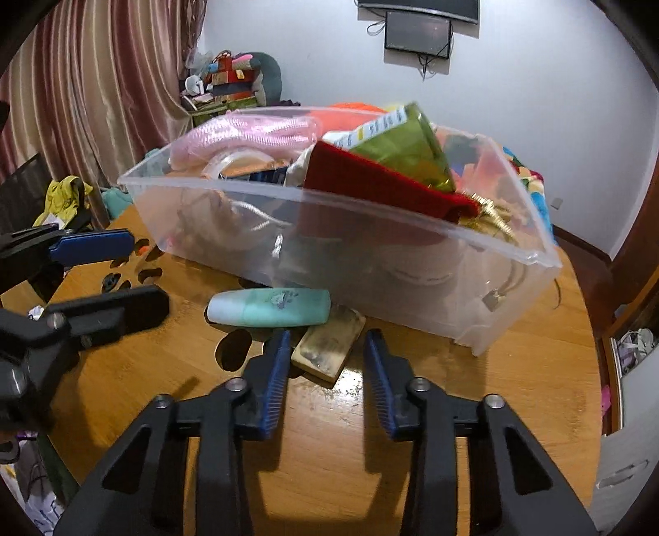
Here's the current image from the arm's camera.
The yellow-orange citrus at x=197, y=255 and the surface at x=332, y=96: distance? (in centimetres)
yellow-orange citrus not found
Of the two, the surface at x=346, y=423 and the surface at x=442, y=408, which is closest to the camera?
the surface at x=442, y=408
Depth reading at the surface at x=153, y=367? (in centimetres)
11.9 centimetres
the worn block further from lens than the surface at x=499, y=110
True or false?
false
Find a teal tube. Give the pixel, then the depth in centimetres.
x=270, y=307, 12.5 centimetres
